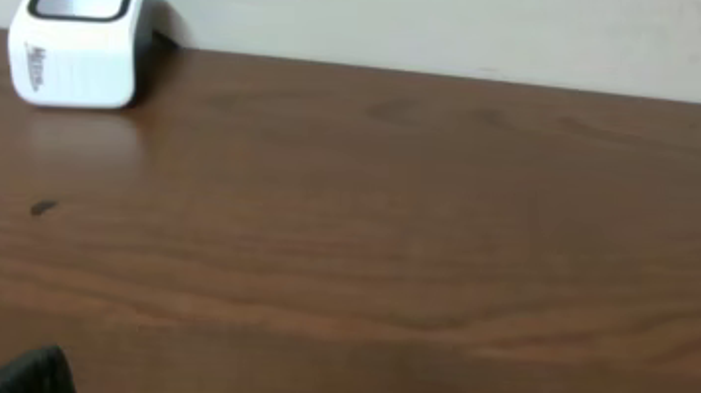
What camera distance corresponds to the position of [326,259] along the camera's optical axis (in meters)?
0.371

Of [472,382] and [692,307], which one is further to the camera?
[692,307]

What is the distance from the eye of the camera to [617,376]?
1.029 ft

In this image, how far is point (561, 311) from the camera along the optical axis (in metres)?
0.350

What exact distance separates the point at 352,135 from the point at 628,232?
21.0 cm

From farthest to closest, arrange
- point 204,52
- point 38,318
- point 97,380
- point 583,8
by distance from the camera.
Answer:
point 204,52 > point 583,8 > point 38,318 > point 97,380

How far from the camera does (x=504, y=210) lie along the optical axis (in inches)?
16.78

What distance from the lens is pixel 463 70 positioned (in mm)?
604

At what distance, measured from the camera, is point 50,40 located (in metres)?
0.469

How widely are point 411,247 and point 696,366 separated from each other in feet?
0.538

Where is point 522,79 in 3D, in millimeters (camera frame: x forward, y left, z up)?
(604, -166, 112)

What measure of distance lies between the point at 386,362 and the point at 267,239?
11.0cm

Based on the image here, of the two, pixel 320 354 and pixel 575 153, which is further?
pixel 575 153

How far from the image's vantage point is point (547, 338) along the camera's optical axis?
332 millimetres

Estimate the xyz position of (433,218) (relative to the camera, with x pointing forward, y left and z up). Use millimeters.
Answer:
(412, -54, -14)

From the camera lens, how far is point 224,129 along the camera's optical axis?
487mm

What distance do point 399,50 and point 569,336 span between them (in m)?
0.346

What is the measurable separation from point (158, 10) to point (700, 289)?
1.645 feet

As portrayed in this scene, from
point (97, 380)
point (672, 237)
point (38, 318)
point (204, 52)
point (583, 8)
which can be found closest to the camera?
point (97, 380)

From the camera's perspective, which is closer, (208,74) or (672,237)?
(672,237)

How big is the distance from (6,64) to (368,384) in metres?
0.437

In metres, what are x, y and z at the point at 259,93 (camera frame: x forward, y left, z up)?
(0.543, 0.076, 0.087)

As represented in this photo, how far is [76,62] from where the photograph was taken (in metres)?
0.475
